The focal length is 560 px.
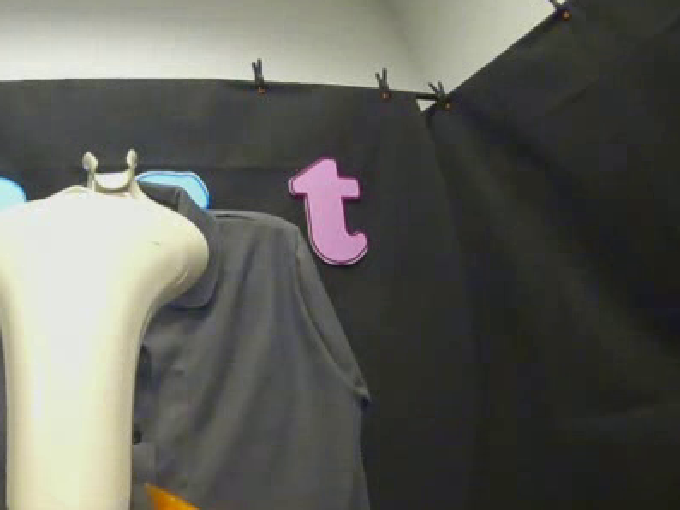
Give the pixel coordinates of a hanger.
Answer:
[112,170]

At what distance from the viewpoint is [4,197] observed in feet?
3.40

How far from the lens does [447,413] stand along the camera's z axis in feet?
4.23

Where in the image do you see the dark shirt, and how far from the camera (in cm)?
(257, 394), 52.7 cm

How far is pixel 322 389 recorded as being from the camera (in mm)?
537

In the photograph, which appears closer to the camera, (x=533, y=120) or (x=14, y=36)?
(x=533, y=120)

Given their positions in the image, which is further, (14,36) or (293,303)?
(14,36)

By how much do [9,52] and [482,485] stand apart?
7.623 ft

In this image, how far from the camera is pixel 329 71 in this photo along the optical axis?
2.49 m

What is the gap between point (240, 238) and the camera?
0.60m

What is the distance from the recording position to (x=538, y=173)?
54.48 inches

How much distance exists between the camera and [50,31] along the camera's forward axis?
1.93 m

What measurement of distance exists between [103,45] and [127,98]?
3.284ft

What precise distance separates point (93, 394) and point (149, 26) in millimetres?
2443

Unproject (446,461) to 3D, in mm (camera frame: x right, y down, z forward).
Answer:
(299, 528, 1247)

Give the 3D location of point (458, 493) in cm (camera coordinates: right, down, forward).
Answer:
(34.7, 61.6, 122.8)

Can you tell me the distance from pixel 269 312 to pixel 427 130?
1.19 meters

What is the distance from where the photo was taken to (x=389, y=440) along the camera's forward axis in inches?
48.09

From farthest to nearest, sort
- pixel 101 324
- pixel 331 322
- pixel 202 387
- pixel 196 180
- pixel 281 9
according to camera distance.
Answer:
pixel 281 9 → pixel 196 180 → pixel 331 322 → pixel 202 387 → pixel 101 324

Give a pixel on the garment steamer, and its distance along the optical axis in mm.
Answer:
(71, 428), 119 mm
